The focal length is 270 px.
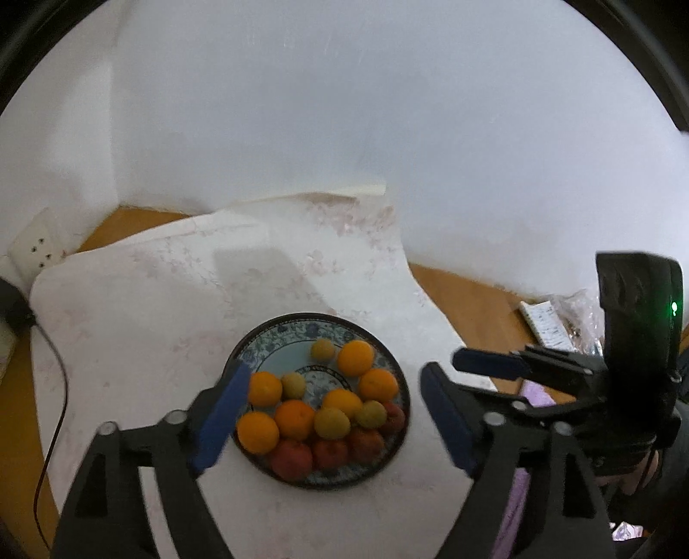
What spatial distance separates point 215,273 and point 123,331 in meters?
0.135

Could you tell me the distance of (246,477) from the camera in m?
0.172

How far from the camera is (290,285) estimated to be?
327mm

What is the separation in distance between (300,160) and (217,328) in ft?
0.762

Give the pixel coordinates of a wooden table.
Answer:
(470, 301)

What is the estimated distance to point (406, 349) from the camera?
1.019 ft

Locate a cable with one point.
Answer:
(66, 388)

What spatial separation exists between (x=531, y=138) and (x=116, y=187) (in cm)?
66.4

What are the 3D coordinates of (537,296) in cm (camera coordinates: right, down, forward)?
(47.8, 0.6, 48.5)

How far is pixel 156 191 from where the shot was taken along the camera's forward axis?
0.339m

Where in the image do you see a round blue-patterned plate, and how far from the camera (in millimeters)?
(276, 333), 261 millimeters

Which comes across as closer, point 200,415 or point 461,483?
point 200,415

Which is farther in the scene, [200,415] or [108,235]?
[108,235]

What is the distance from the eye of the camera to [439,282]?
0.420 metres

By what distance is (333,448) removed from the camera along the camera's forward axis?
0.591 feet

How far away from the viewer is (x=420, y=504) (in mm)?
185

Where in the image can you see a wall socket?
(37, 252)

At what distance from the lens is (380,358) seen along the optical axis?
26.9 cm

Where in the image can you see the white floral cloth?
(164,301)

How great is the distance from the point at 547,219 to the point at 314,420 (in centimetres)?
48.2

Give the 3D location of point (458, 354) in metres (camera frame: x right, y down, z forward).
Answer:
(0.088, 0.043, 0.168)

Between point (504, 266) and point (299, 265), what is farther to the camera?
point (504, 266)
